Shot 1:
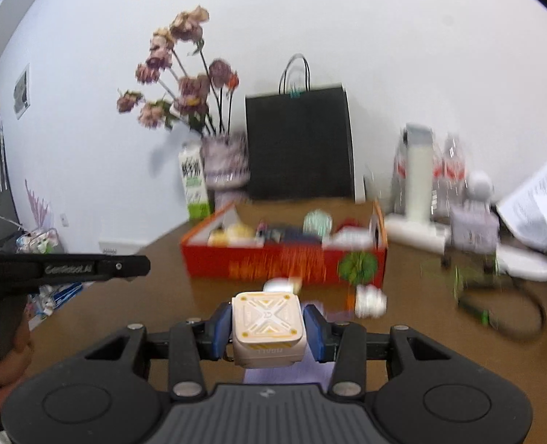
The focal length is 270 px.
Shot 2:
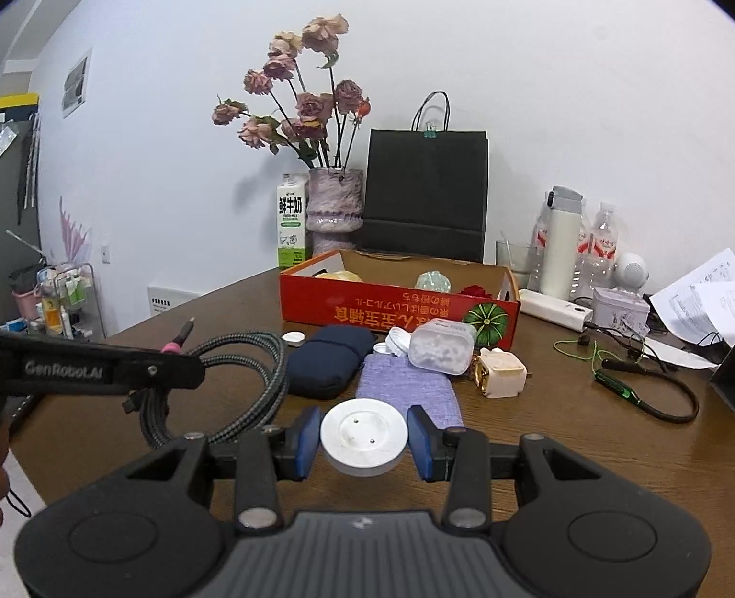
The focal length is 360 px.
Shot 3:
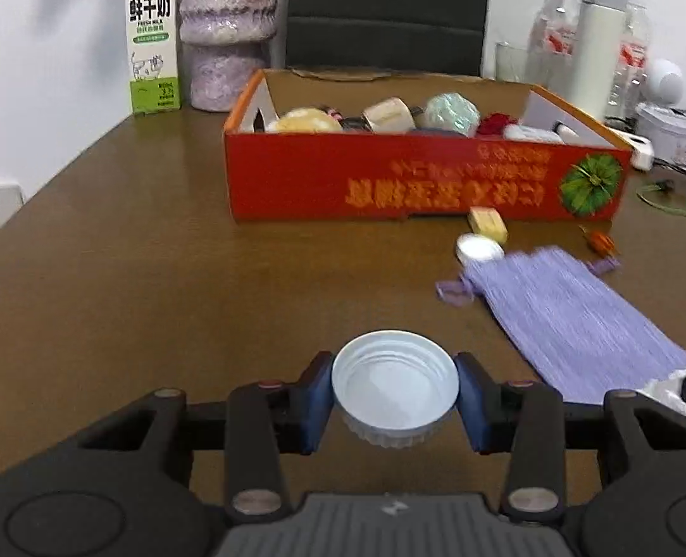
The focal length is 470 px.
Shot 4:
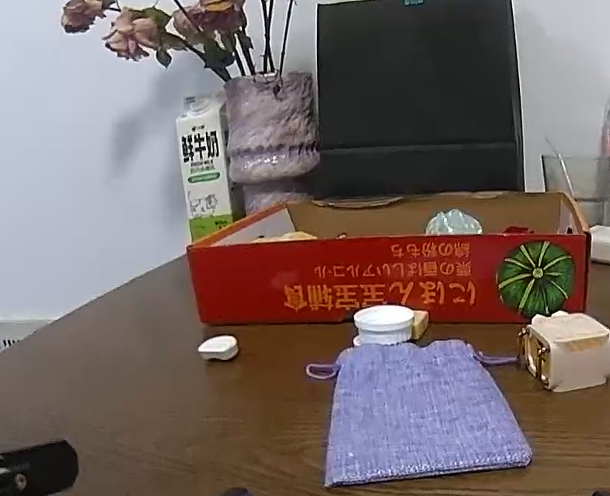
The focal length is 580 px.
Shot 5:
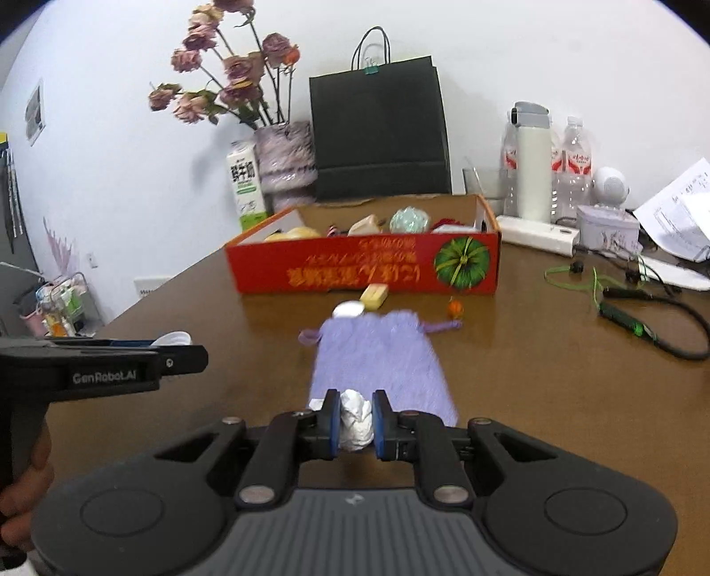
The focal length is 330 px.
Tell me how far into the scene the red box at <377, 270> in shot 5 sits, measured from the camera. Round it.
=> 0.36 m
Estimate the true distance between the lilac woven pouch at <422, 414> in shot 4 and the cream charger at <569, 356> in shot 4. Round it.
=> 0.09 m
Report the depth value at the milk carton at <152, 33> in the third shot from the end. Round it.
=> 0.54 m
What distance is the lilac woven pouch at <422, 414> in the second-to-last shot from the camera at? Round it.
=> 0.29 m
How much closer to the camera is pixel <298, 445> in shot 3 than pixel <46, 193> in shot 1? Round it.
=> 1.22 m
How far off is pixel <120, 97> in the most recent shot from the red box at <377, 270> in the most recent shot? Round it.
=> 1.20 m
